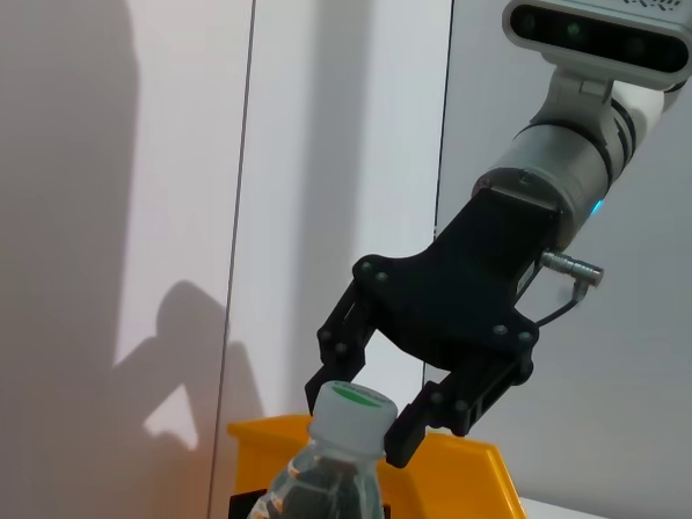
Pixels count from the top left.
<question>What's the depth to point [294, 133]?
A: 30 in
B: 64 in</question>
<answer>A</answer>
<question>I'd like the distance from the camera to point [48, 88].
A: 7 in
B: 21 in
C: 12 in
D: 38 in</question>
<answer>B</answer>
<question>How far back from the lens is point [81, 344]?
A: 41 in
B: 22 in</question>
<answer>B</answer>
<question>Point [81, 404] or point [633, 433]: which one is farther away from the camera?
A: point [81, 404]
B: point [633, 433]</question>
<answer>B</answer>
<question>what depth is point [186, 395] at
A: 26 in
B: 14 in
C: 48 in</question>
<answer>A</answer>
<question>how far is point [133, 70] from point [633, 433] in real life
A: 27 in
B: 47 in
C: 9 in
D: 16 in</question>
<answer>A</answer>
